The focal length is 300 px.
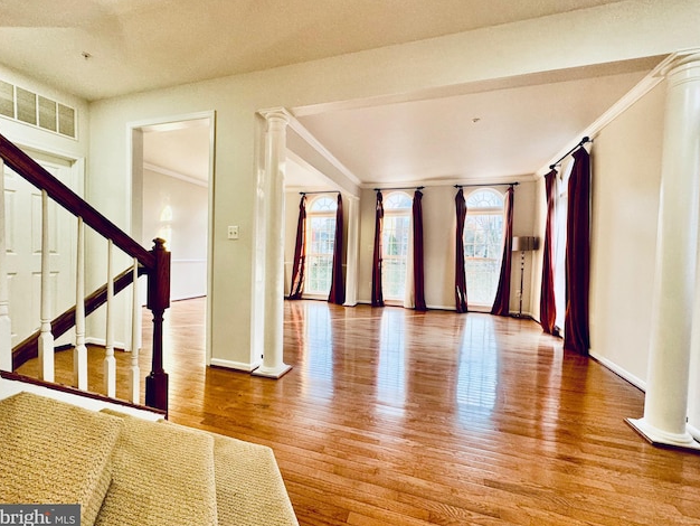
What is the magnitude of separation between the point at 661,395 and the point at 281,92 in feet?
11.6

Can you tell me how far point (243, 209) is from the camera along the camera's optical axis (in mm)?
2776

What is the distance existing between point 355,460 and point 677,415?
6.47 ft

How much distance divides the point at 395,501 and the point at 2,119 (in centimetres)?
429

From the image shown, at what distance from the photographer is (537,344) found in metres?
3.90

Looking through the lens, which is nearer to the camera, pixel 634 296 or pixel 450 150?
pixel 634 296

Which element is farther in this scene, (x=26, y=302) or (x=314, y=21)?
(x=26, y=302)

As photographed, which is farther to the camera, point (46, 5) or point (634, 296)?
point (634, 296)

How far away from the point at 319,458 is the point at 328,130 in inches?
138

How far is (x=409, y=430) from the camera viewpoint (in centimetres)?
189

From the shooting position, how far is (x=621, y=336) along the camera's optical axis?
114 inches

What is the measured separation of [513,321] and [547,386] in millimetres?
3008

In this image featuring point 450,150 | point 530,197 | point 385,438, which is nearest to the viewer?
point 385,438

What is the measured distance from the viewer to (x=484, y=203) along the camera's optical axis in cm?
626

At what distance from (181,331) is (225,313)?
1.82 meters

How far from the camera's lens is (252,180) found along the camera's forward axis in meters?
2.75

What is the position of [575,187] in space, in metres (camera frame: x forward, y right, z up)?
(3.71, 2.80, 0.93)

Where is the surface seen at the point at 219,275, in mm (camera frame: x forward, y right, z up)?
(2862, -1241, -124)

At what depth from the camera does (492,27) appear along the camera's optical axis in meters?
2.08

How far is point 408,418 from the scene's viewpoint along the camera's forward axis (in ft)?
6.68

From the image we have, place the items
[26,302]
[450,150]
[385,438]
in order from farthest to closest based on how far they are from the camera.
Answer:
[450,150] > [26,302] > [385,438]

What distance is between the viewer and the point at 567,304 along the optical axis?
3.77 m

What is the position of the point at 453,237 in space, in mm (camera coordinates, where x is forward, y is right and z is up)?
(6314, 2184, 527)
